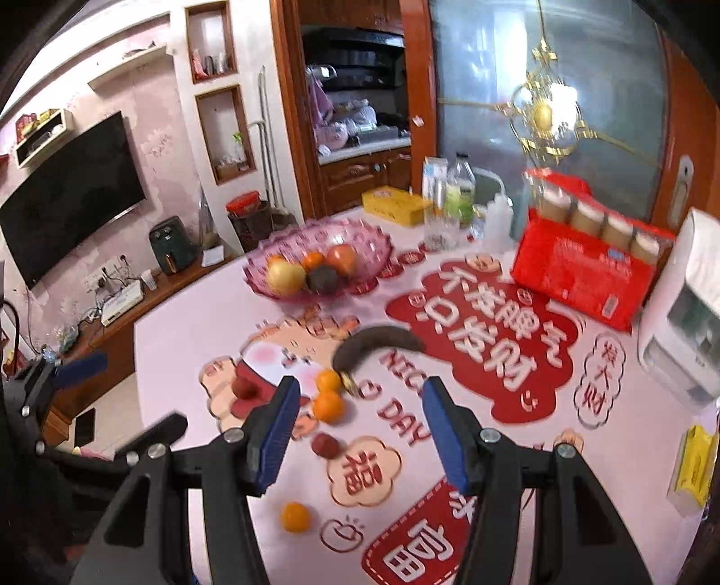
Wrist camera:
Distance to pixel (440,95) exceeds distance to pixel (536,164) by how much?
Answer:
Approx. 0.079 m.
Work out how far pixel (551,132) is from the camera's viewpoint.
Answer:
Approx. 0.398 m.
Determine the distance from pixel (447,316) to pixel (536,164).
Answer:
Approx. 0.441 m.
